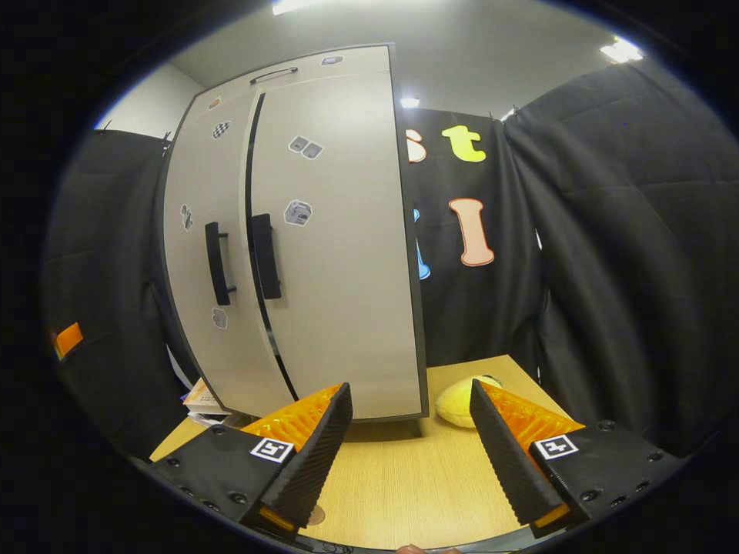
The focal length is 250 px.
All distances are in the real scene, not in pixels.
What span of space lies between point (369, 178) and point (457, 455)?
26.11 inches

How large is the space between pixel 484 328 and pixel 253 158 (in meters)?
1.017

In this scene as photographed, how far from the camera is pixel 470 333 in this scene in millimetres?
918

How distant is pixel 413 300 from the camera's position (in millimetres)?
394

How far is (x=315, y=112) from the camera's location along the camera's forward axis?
1.024 ft

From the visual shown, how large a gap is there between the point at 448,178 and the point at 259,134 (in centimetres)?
80.9

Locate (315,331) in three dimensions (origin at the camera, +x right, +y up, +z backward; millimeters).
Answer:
(-88, -97, -380)

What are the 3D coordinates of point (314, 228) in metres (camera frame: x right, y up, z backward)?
(-0.082, 0.079, -0.349)

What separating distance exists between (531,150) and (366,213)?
97.3cm

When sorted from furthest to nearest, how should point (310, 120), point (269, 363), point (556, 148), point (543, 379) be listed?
point (543, 379) > point (556, 148) > point (269, 363) > point (310, 120)

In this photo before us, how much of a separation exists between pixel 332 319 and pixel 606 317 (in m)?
0.816

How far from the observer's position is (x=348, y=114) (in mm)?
321

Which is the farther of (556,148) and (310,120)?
(556,148)

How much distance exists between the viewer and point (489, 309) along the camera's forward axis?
924mm

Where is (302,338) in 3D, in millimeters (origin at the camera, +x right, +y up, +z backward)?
(-112, -111, -381)

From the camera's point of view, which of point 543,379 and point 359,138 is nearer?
point 359,138

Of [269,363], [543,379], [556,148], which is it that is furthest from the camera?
[543,379]

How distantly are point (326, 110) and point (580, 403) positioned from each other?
1.274m

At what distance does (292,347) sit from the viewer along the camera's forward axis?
38.5 cm

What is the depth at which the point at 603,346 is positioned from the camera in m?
0.495

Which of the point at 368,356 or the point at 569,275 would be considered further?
the point at 569,275

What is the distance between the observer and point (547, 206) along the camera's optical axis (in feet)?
2.497

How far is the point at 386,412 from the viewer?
436mm
